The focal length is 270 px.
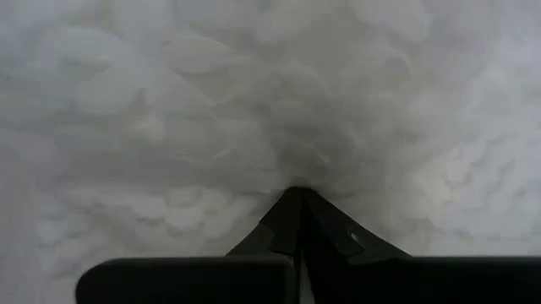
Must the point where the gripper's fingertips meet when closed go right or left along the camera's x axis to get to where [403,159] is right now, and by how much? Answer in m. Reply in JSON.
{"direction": "right", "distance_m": 0.042}

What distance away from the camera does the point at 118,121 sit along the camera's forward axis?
0.10 m

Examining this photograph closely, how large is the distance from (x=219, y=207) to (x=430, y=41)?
10.2cm

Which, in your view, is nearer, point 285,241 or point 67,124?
point 285,241

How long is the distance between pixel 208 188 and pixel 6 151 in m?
0.07

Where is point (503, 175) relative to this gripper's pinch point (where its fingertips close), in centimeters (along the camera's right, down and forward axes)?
(8.4, -1.1, 0.1)

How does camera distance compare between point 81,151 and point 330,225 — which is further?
point 81,151

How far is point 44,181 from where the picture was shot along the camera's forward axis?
0.10 meters

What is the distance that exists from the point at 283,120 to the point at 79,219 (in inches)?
3.45

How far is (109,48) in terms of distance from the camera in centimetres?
9.9

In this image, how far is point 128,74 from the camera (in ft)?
0.33

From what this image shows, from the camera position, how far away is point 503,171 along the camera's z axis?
0.361ft

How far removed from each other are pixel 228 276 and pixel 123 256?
93mm

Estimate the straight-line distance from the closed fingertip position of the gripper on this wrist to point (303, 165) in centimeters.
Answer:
1.5

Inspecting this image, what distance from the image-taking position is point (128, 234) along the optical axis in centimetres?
10.5

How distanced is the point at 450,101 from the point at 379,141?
0.03m

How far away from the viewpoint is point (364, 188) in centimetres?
10.9

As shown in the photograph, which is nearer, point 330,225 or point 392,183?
point 330,225

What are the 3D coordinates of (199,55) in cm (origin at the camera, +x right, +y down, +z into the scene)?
(-2.7, -3.7, 10.0)

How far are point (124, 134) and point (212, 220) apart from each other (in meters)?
0.05

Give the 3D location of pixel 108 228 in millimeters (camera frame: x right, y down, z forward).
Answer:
(-64, 29, 105)

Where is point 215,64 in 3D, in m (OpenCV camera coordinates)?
(-0.021, -0.033, 0.101)

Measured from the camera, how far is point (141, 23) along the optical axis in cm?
9.9

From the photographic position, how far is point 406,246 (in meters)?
0.11
